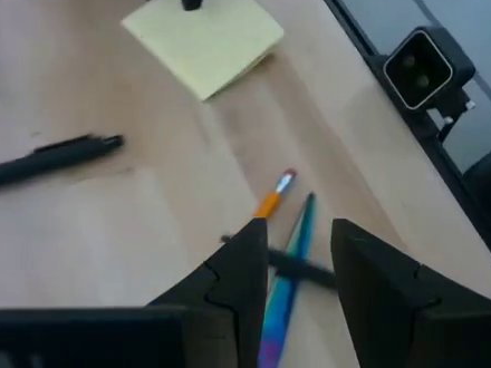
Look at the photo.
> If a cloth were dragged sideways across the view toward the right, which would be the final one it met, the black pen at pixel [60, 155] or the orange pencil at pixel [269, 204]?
the orange pencil
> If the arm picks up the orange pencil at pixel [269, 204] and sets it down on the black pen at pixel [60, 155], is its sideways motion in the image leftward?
yes
